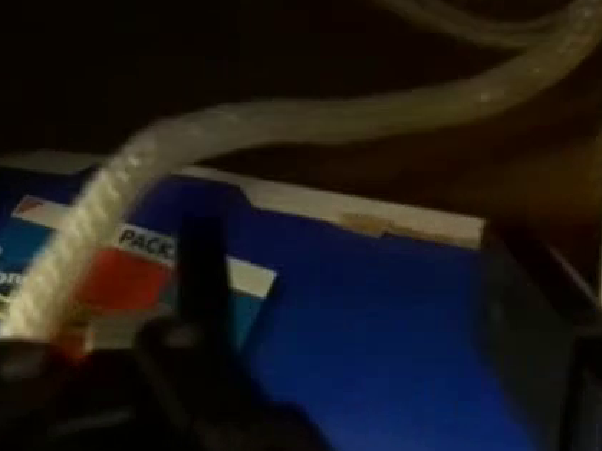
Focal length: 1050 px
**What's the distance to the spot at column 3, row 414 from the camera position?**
108mm

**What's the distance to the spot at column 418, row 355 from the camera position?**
268mm

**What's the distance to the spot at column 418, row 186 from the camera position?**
297mm

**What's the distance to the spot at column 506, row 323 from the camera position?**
161mm

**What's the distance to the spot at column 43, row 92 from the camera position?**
339mm

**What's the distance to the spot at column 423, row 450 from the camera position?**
255mm

